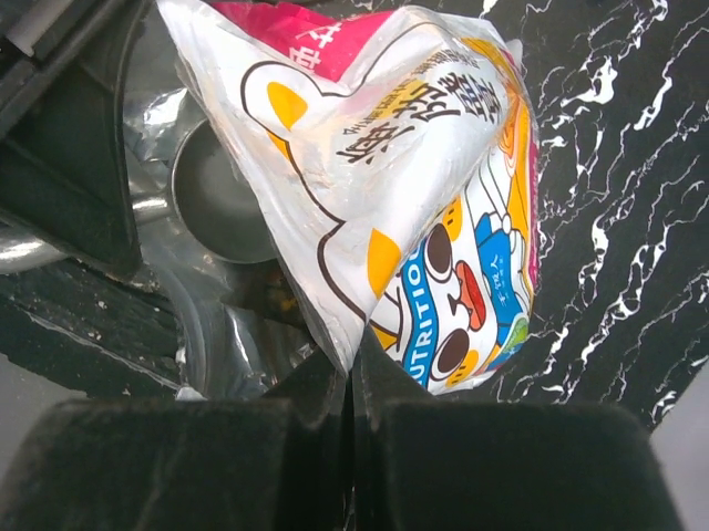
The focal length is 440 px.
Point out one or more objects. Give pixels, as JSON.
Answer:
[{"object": "bag", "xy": [421, 166]}, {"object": "round steel bowl", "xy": [223, 204]}]

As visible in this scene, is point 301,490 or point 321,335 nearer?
point 301,490

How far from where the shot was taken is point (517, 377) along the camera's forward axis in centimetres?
44.4

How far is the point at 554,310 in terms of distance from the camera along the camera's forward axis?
16.97 inches

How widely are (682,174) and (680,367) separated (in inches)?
7.89

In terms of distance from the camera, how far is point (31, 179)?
0.513ft

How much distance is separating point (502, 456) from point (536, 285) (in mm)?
427

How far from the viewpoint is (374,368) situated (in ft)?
0.316

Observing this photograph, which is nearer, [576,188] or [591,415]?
[591,415]

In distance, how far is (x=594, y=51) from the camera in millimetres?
383

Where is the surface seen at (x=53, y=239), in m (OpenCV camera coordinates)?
(-0.117, -0.012, 0.167)

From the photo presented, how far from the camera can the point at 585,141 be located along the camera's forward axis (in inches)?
15.69

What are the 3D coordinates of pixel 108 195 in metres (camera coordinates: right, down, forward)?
(-0.105, -0.032, 0.182)

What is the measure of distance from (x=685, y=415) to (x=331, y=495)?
1.746 ft

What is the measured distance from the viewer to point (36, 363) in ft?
1.379

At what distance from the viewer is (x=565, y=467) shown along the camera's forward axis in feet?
0.100

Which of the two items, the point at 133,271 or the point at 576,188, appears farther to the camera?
the point at 576,188

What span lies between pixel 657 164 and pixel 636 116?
0.050 meters
